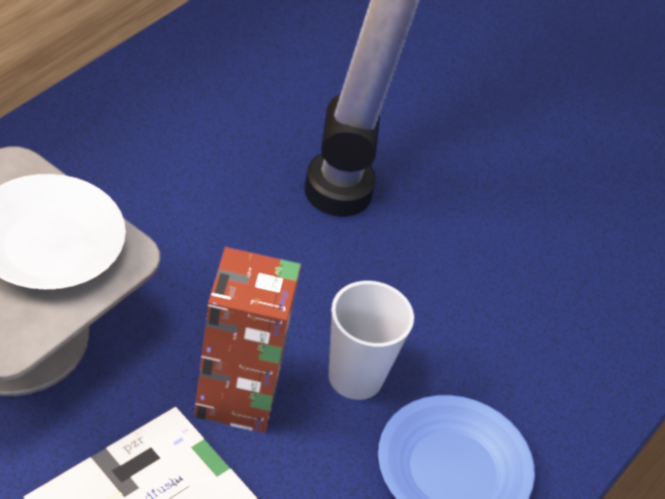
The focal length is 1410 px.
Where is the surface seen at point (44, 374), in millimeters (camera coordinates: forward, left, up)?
(1376, 281, -122)

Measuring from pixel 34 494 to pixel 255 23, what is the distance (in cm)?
73.5

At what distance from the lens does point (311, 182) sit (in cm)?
156.8

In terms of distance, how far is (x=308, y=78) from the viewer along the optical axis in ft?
5.671

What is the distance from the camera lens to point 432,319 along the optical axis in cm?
150.5

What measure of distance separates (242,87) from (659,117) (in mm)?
530

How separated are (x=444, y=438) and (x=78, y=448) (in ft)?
1.175

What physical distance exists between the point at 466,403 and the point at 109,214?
0.402 metres

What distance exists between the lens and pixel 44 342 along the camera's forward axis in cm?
125.9

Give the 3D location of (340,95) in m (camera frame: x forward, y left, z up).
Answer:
(1.494, -0.009, 0.164)

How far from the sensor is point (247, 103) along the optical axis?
168.3 cm

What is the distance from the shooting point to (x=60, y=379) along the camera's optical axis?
1.381 m

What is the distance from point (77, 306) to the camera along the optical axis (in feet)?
4.232

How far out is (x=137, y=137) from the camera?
1619 mm

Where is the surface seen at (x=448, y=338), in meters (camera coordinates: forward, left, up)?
(1.491, -0.124, -0.094)

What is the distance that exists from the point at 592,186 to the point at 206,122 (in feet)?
1.527

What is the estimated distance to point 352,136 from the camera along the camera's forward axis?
1.493 m

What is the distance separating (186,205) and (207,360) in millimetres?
300
